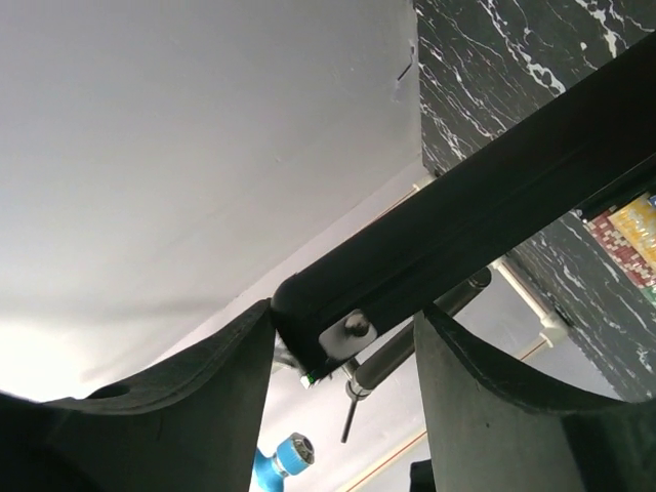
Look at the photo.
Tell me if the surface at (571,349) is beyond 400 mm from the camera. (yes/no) yes
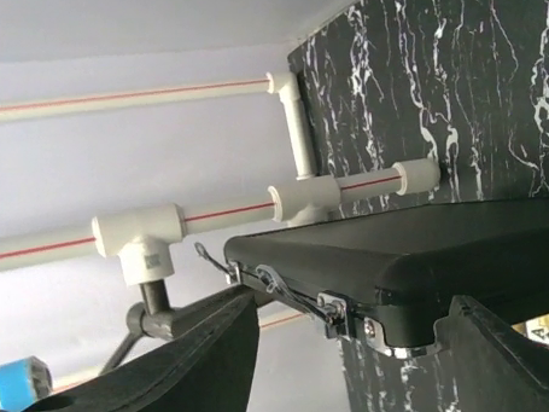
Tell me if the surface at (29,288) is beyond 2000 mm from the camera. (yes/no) no
